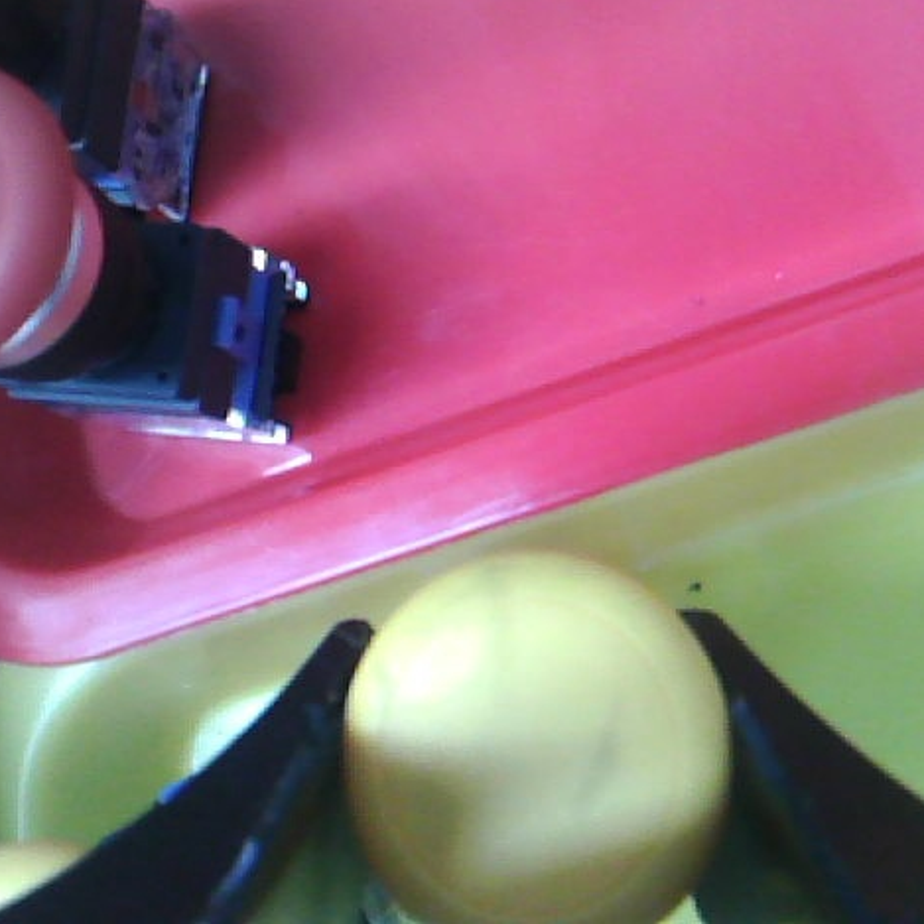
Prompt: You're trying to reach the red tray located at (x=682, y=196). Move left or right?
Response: Right

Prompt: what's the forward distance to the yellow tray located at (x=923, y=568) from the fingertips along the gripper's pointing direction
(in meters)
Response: Approximately 0.049 meters

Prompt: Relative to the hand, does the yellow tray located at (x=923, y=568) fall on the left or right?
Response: Right

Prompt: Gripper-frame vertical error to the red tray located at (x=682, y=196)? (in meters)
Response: 0.048 meters up

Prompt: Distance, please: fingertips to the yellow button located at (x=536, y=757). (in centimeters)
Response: Approximately 2.9 centimeters

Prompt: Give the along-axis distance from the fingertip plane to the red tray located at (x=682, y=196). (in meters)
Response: Approximately 0.086 meters

